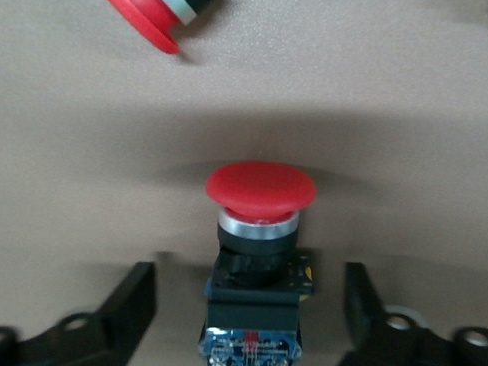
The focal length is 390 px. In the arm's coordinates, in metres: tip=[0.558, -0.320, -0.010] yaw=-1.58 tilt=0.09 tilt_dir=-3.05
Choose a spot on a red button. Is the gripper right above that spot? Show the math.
Red button: pixel (256, 262)
Going straight down, the gripper lands at: (249, 276)
Gap right in the image ≈ 0.005 m
Gap up in the image ≈ 0.022 m
Image right, in the arm's axes = (cos(yaw), sin(yaw)) = (cos(-1.58), sin(-1.58)) = (-0.009, -1.000)
Image up, in the arm's axes = (-sin(yaw), cos(yaw)) = (1.000, -0.009)
Move = gap right × image right + gap up × image up = 0.005 × (-0.009, -1.000) + 0.022 × (1.000, -0.009) = (0.022, -0.005) m
New position = tip + move = (0.558, -0.320) + (0.022, -0.005) = (0.580, -0.325) m
Length of the move = √(0.022² + (-0.005)²) = 0.023 m
Lined up (within 0.02 m)? 0.023 ≥ 0.02, so no
